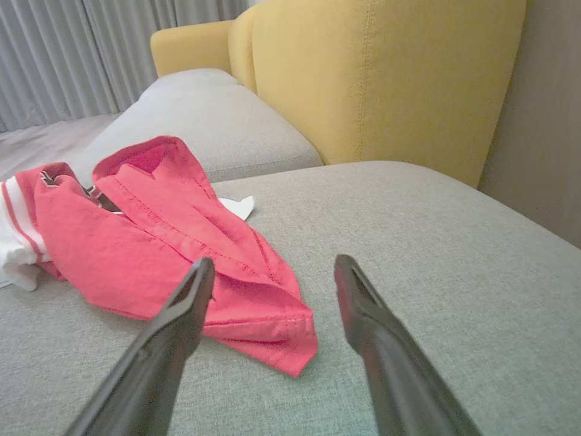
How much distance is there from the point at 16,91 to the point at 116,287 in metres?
4.02

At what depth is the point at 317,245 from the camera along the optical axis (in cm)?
25.3

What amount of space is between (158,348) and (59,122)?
4029 millimetres

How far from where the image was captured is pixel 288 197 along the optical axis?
1.112ft

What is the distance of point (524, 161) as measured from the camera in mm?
563

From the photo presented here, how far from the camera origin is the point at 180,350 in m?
0.07

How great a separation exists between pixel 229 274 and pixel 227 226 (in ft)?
0.20

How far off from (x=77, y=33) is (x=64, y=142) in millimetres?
1311

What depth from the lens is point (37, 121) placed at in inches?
119.44

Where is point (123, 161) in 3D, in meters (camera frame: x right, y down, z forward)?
(-0.170, -0.057, 0.297)

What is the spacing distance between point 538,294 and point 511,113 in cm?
49.4

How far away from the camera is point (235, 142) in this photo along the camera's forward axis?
24.19 inches

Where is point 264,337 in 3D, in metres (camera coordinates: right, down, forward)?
(-0.015, 0.068, 0.164)

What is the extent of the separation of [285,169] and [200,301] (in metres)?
0.52

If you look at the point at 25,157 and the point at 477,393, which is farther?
the point at 25,157

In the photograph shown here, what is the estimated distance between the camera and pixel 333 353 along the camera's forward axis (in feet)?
0.55

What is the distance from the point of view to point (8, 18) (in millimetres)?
2603

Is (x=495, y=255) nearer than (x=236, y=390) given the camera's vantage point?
No

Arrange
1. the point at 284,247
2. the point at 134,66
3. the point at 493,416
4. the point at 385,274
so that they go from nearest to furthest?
the point at 493,416, the point at 385,274, the point at 284,247, the point at 134,66

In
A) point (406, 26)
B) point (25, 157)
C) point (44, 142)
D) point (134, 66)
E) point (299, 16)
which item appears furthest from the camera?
point (134, 66)

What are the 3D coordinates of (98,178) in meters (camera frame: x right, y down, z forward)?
(-0.183, -0.038, 0.275)

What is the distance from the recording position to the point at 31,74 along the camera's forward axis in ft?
9.35

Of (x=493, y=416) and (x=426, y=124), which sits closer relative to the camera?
(x=493, y=416)
